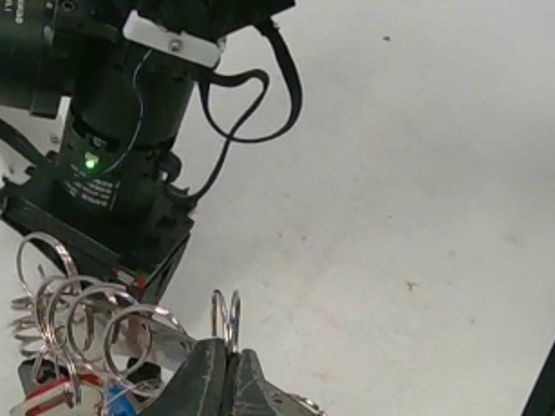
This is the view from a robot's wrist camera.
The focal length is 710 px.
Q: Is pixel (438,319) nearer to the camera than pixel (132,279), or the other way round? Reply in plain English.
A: Pixel (132,279) is nearer.
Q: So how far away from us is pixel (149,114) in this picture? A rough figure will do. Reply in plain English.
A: Approximately 34 cm.
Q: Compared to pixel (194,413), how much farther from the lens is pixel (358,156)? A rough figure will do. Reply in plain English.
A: Approximately 48 cm.
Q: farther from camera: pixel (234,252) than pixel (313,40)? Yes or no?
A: No.
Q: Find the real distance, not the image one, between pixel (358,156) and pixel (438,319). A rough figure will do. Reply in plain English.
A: Roughly 15 cm in a straight line.
